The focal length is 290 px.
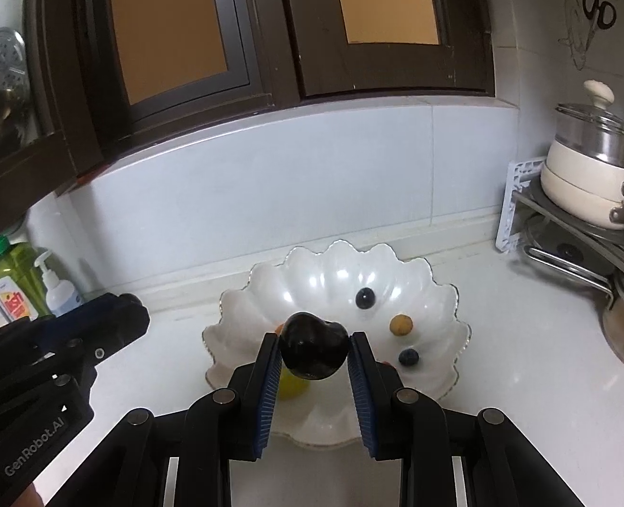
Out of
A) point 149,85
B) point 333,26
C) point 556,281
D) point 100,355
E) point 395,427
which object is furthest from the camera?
point 149,85

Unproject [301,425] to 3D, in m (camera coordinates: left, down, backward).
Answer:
(0.010, 0.164, -0.246)

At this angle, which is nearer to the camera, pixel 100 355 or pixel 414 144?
pixel 100 355

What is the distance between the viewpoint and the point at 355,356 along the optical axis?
0.102m

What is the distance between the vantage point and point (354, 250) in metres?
0.409

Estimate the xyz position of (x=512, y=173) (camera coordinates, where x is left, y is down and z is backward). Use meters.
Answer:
(-0.296, -0.122, -0.349)

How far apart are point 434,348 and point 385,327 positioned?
78 millimetres

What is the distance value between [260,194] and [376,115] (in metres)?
0.192

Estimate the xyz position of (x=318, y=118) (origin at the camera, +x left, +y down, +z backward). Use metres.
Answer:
(-0.008, -0.174, -0.350)

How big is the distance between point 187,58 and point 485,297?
617 mm

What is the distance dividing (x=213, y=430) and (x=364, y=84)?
1.498ft

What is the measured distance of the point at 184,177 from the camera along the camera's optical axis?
0.362 m

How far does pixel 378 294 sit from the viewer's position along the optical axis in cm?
38.4

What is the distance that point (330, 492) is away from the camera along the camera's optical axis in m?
0.202

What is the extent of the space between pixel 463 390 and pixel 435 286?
0.127 metres

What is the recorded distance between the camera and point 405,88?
397mm

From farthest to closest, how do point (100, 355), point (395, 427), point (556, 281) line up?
point (556, 281), point (100, 355), point (395, 427)

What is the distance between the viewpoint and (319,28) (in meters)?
0.331

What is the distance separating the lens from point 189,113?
1.428 ft

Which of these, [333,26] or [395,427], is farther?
[333,26]

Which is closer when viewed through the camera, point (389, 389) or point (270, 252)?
point (389, 389)

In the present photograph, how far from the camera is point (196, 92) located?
42.4 cm

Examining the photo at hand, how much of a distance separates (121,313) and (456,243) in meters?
0.496
